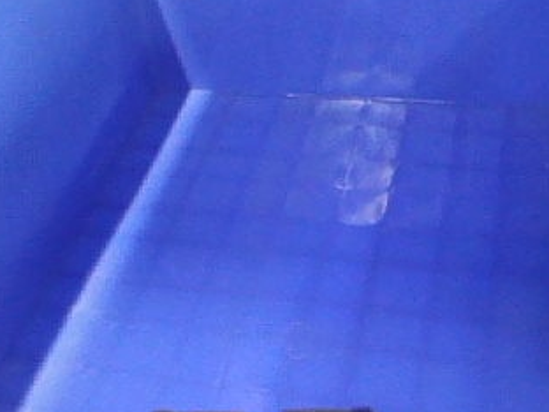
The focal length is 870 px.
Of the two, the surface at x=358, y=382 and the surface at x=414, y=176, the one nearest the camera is the surface at x=358, y=382.
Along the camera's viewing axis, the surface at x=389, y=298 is 47 cm out.
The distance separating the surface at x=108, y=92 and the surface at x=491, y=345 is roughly 28 cm.
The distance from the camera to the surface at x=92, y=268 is 50 cm.
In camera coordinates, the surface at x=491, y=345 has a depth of 43 cm.
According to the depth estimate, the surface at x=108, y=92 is 56 cm from the camera.
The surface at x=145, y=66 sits 60 cm from the camera.
